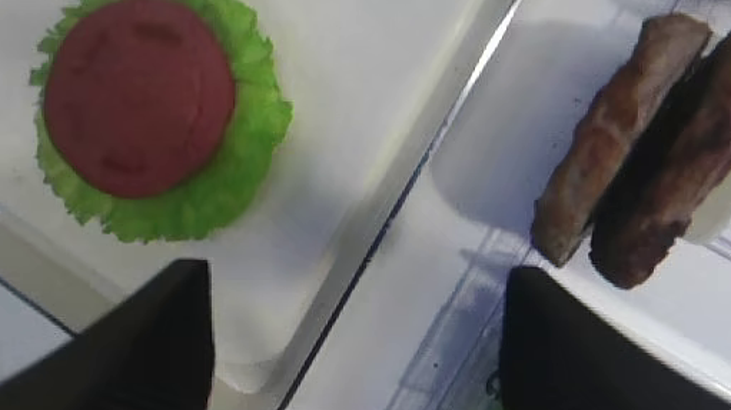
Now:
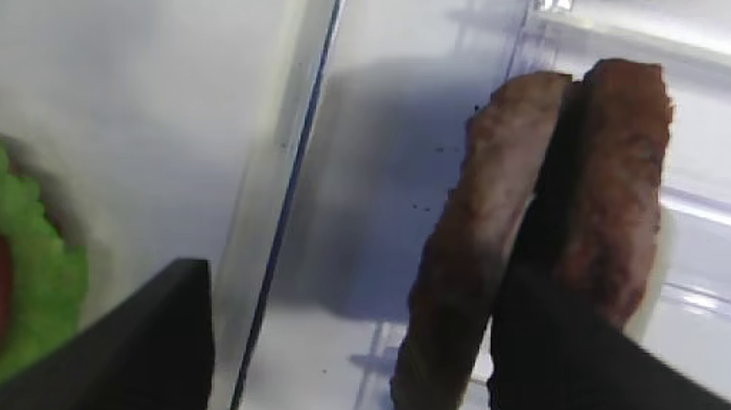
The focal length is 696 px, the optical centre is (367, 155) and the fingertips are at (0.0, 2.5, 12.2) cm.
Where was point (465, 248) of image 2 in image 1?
[631, 92]
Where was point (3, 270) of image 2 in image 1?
[229, 104]
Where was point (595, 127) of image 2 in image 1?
out of view
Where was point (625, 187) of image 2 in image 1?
out of view
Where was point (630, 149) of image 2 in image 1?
out of view
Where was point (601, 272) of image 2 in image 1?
[719, 131]
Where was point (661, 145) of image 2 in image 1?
out of view
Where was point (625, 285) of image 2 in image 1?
out of view
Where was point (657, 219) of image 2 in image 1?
out of view
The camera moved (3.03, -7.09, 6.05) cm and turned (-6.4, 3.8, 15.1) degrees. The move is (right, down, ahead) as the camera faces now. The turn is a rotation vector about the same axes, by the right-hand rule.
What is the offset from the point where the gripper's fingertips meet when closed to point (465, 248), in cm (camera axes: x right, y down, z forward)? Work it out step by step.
Match in image 1: (631, 92)
Lens distortion: small
Without the rotation = (631, 92) rotated by (6.4, -3.8, -15.1) degrees = (549, -46)
Disparity in y = -46 − 248 = -294 px
Pixels from centre = -46 − 155 = -201 px
Depth = (focal length × move down − pixels from centre × move ahead) ÷ disparity = (696 × (-7.09) − (-201) × 6.05) ÷ (-294) = (-4934.64 − (-1216.05)) ÷ (-294) = -3718.59 ÷ (-294) = 12.6 cm
Right of the camera = (x − centre x) × depth ÷ focal length = (465 − 367) × 12.6 ÷ 696 = 1.8 cm
Down from the camera = (y − centre y) × depth ÷ focal length = (248 − 155) × 12.6 ÷ 696 = 1.7 cm
From the fingertips = (right, down, depth) − fingertips = (1.8, 1.7, 12.6) − (0.0, 2.5, 12.2) = (1.8, -0.8, 0.4) cm
Would the fingertips close on that exact spot? maybe
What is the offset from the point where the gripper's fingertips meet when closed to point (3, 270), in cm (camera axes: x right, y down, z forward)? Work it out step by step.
Match in image 1: (229, 104)
Lens distortion: small
Without the rotation = (229, 104) rotated by (6.4, -3.8, -15.1) degrees = (160, 70)
Disparity in y = 70 − 270 = -200 px
Pixels from centre = 70 − 155 = -85 px
Depth = (focal length × move down − pixels from centre × move ahead) ÷ disparity = (696 × (-7.09) − (-85) × 6.05) ÷ (-200) = (-4934.64 − (-514.25)) ÷ (-200) = -4420.39 ÷ (-200) = 22.1 cm
Right of the camera ≈ -11.4 cm
Down from the camera ≈ 3.6 cm
From the fingertips = (right, down, depth) − fingertips = (-11.4, 3.6, 22.1) − (0.0, 2.5, 12.2) = (-11.4, 1.1, 9.9) cm
Would the fingertips close on that exact spot? no
